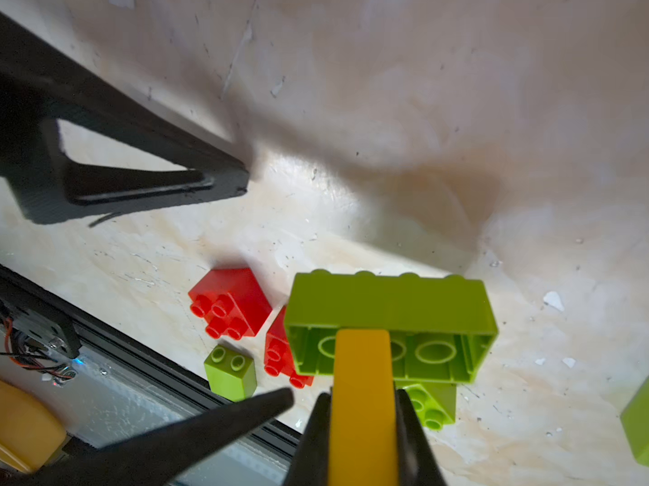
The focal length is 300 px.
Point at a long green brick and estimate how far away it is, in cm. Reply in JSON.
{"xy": [434, 314], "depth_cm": 9.4}
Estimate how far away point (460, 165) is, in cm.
10.7
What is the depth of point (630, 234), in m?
0.102
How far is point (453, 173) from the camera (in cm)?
10.9
